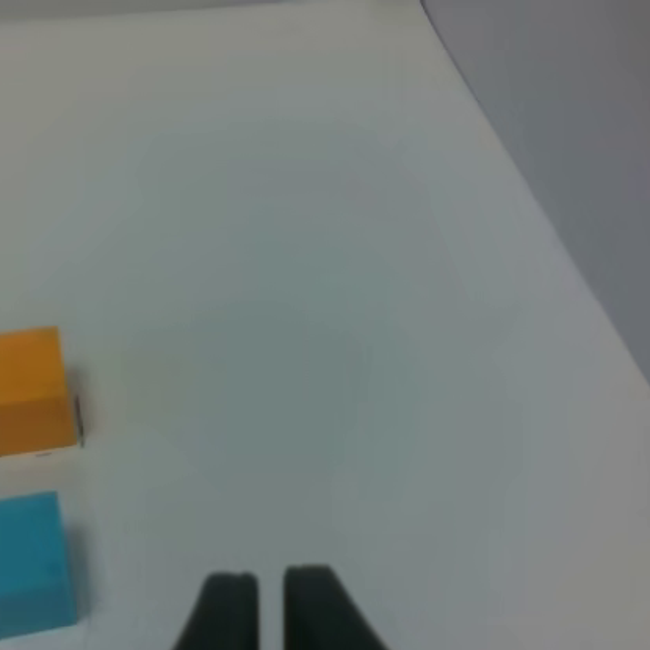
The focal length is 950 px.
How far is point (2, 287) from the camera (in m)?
0.51
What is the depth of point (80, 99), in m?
0.62
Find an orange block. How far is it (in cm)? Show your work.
Position in the image: (19, 400)
Edge pixels: (11, 333), (28, 451)
Size in pixels = √((28 - 11)² + (451 - 333)²) = 119 px
True size ≈ 5.4 cm
Depth = focal length × true size / size in pixels = 950 × 5.4 / 119 = 43.1 cm
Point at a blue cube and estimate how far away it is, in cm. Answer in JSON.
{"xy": [13, 572], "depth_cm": 36.0}
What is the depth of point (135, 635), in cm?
38.6
